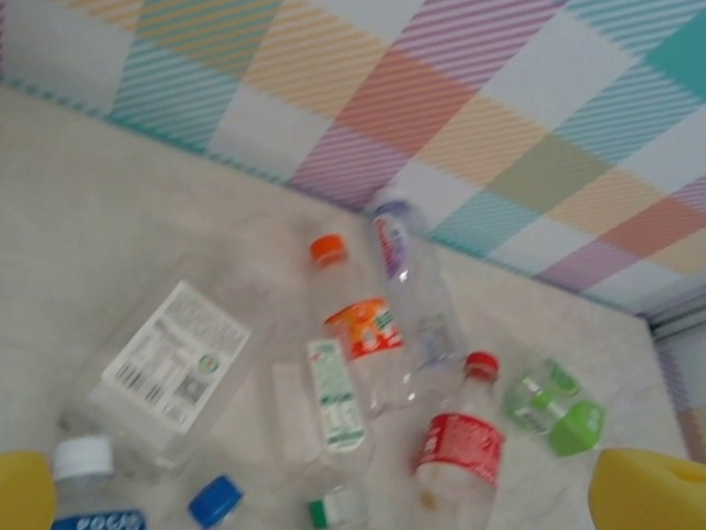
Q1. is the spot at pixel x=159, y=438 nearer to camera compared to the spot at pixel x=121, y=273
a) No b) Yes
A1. b

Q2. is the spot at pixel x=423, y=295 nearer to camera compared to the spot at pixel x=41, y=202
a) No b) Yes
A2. a

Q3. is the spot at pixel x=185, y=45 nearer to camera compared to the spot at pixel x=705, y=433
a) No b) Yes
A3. b

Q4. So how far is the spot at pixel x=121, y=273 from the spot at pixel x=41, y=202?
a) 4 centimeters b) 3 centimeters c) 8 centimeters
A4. c

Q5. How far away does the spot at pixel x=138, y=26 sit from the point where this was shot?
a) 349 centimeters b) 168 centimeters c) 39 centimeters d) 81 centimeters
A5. c

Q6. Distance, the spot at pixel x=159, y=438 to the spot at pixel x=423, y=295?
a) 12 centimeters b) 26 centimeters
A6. b

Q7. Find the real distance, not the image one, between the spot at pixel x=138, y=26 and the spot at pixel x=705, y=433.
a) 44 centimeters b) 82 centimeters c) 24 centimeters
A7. b

